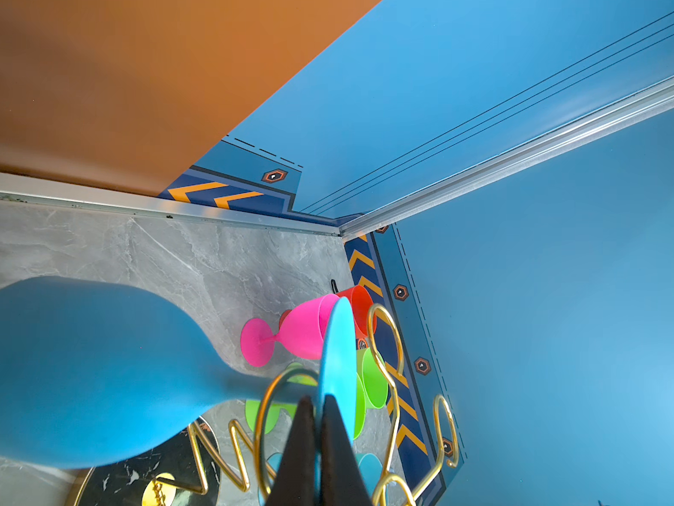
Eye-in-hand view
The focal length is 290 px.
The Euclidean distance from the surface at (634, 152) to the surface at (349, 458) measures 85.3 cm.
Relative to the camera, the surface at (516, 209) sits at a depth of 72.6 cm.
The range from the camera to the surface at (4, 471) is 22.7 cm.
